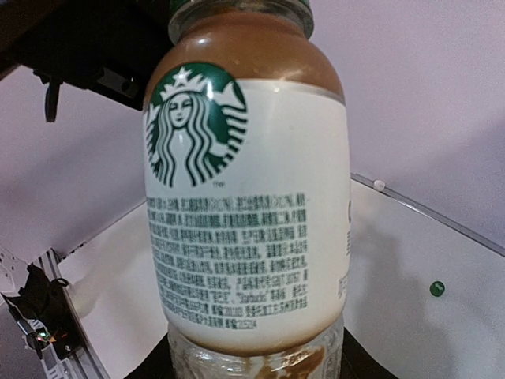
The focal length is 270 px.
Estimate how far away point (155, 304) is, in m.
0.46
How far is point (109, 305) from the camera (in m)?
0.45
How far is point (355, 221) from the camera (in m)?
0.57
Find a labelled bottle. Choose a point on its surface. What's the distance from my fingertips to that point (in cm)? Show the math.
Where the fingertips would meet: pixel (256, 327), depth ≈ 9.3 cm
Labelled bottle: pixel (248, 183), depth ≈ 4.6 cm
Forward = object depth − fingertip depth = 4.6 − 9.3 = -4.7 cm
Right of the fingertips ≈ -0.2 cm
Down from the fingertips ≈ -5.4 cm
Straight-line distance = √(forward² + right² + down²) = √((-4.7)² + (-0.2)² + (-5.4)²) = 7.2 cm
